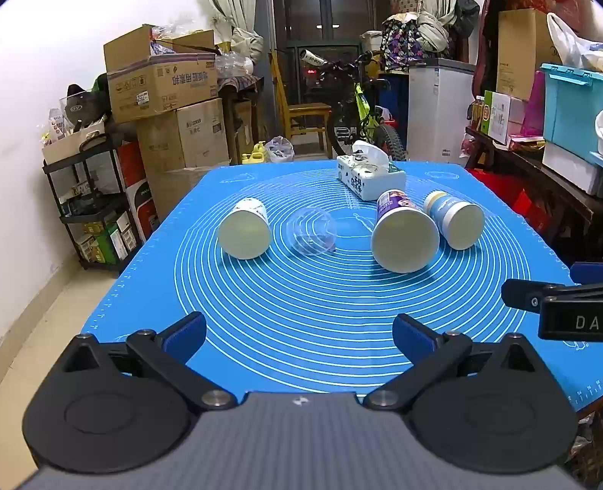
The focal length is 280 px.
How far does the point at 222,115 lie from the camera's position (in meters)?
1.268

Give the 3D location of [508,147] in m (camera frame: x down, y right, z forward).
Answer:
(-0.373, 0.784, 0.825)

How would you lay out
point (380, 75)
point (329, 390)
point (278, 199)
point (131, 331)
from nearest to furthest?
1. point (329, 390)
2. point (131, 331)
3. point (278, 199)
4. point (380, 75)

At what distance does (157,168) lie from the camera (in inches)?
42.23

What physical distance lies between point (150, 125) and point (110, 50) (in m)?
0.387

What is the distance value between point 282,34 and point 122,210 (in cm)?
239.6

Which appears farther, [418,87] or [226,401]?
[418,87]

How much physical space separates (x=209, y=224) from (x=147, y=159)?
85.7 centimetres

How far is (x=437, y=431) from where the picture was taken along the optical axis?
4.7 cm

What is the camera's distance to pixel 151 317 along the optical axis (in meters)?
0.282

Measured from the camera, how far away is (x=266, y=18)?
1.864 meters

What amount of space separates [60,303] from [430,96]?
7.314 ft

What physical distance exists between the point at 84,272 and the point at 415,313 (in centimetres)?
144.6

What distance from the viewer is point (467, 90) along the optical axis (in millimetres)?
1197

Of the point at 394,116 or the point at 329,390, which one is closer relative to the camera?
the point at 329,390

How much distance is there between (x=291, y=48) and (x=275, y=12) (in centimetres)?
54.6

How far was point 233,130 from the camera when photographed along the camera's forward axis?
1410 millimetres

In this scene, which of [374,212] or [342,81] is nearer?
[374,212]

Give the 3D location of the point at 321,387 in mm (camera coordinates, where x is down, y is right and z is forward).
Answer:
(116, 17, 212)

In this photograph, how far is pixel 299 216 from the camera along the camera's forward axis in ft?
1.517

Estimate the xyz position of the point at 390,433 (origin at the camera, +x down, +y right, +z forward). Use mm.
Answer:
(40, 19, 49)

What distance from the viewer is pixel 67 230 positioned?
3.263ft

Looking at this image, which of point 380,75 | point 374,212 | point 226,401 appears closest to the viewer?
point 226,401
